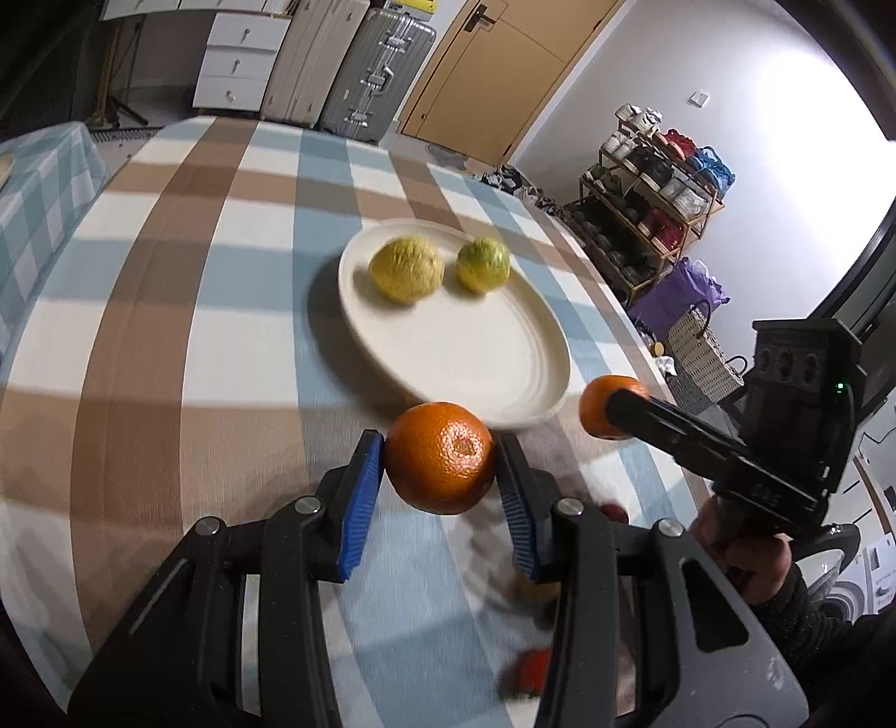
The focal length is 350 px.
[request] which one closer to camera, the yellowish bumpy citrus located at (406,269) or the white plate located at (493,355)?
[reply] the yellowish bumpy citrus
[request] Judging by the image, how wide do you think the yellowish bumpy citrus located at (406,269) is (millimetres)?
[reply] about 49 millimetres
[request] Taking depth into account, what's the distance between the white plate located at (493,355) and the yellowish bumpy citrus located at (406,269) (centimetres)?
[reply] about 9.7 centimetres
